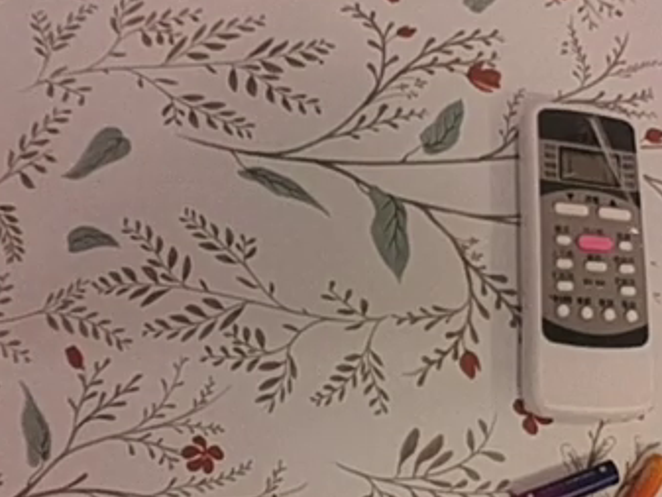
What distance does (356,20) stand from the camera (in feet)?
0.993

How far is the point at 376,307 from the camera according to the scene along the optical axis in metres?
0.258

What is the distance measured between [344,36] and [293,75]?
3.2 centimetres

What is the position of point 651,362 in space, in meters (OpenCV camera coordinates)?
(0.123, 0.044, 0.235)

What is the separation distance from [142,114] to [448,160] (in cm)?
13.5

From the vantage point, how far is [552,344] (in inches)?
9.32

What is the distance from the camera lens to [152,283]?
260mm

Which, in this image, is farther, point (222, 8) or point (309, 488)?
point (222, 8)

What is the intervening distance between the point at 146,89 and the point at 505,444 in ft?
0.704

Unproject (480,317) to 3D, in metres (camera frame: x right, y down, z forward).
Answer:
(0.058, 0.027, 0.257)

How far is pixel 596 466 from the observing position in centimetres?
23.2

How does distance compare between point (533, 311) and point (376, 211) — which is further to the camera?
point (376, 211)

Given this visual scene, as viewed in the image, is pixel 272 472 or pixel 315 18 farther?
pixel 315 18

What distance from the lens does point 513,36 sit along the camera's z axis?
0.302 meters

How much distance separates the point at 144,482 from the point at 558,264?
178 millimetres

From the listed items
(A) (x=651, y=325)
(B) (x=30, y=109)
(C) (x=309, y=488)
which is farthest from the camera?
(B) (x=30, y=109)

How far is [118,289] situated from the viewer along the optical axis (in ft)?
0.852

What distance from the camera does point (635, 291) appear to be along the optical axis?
0.243 metres

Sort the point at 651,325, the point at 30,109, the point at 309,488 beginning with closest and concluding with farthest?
the point at 309,488 → the point at 651,325 → the point at 30,109

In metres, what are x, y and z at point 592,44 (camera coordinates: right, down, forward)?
(0.126, -0.103, 0.303)

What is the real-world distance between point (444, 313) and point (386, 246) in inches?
1.40

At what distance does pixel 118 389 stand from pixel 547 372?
0.162 meters

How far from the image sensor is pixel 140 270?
10.33 inches
